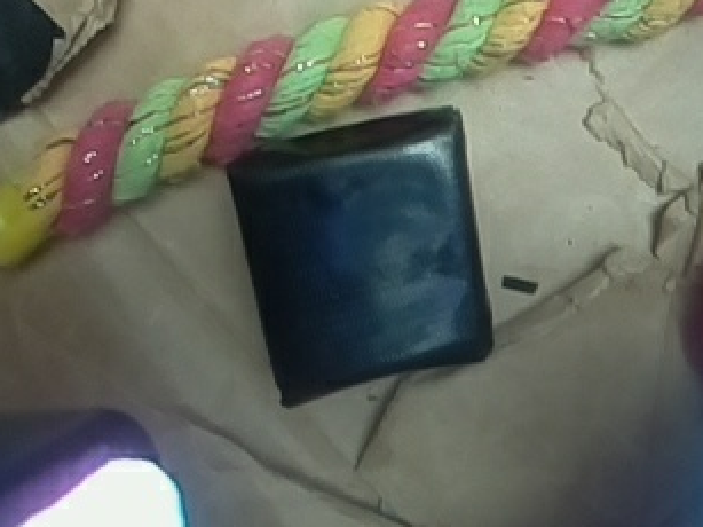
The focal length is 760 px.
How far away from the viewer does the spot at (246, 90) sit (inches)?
Approximately 5.3 in.

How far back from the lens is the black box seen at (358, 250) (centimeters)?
Approximately 13.3 cm.

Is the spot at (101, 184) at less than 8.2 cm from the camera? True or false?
false

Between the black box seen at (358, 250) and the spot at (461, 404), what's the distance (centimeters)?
Estimated: 4.5 cm.

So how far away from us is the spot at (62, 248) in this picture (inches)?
The spot at (62, 248) sits about 5.9 in away.

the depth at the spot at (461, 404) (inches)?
Approximately 6.2 in.

